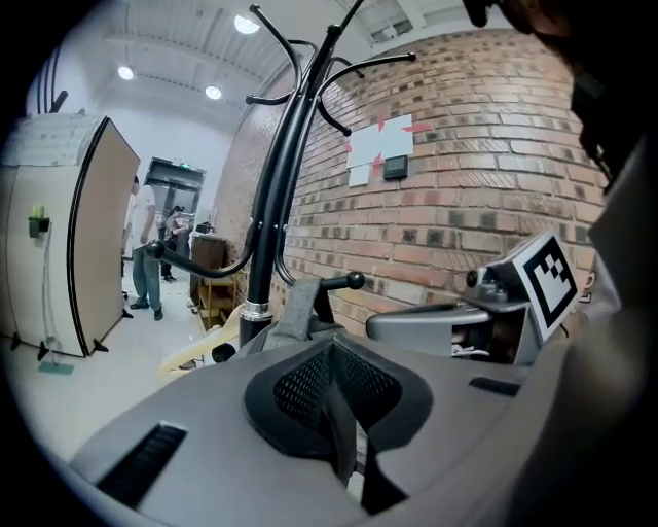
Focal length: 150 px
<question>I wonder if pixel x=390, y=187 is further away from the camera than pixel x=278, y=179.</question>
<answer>Yes</answer>
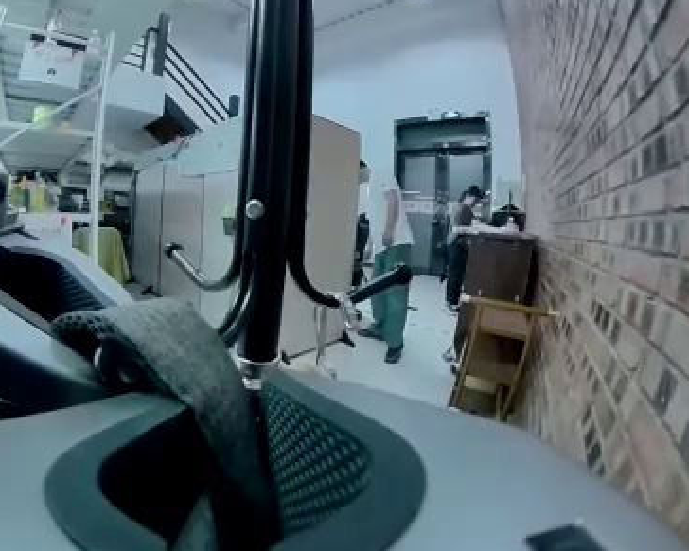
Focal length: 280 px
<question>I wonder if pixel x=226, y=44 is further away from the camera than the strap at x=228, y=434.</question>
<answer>Yes</answer>
